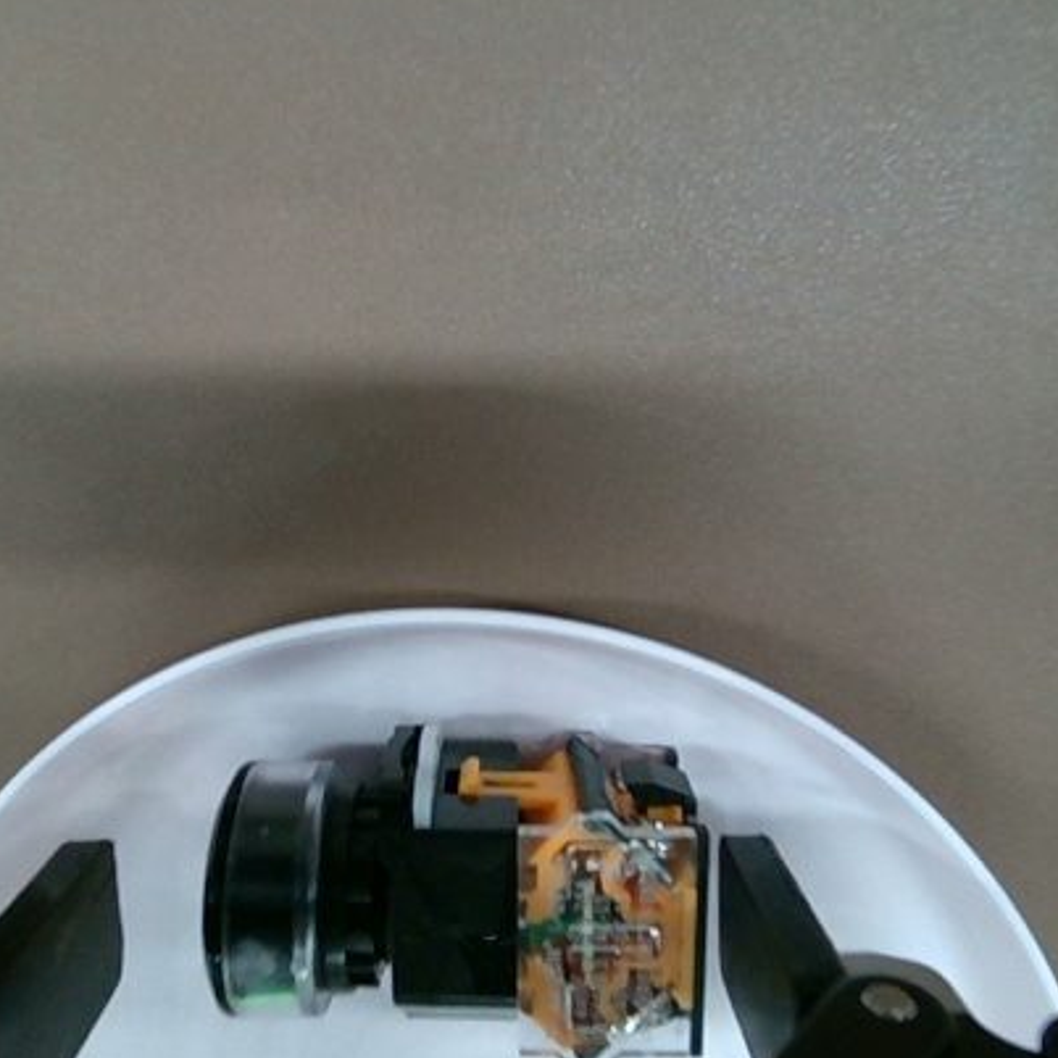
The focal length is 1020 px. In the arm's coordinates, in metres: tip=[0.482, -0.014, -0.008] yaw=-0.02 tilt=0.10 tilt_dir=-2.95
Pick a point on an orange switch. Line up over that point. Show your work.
Orange switch: pixel (461, 898)
Going straight down, the gripper lands at: (418, 856)
Gap right in the image ≈ 0.011 m
Gap up in the image ≈ 0.009 m (measured in the arm's xy plane; from this camera angle, the point appears below the landing spot)
Image right, in the arm's axes = (cos(yaw), sin(yaw)) = (cos(-0.02), sin(-0.02)) = (1.000, -0.020)
Image up, in the arm's axes = (-sin(yaw), cos(yaw)) = (0.020, 1.000)
Move = gap right · image right + gap up · image up = 0.011 · (1.000, -0.020) + 0.009 · (0.020, 1.000) = (0.011, 0.009) m
New position = tip + move = (0.482, -0.014) + (0.011, 0.009) = (0.493, -0.005) m
Distance to move = √(0.011² + 0.009²) = 0.014 m
Lined up before moving (within 0.02 m)? 0.014 < 0.02, so yes
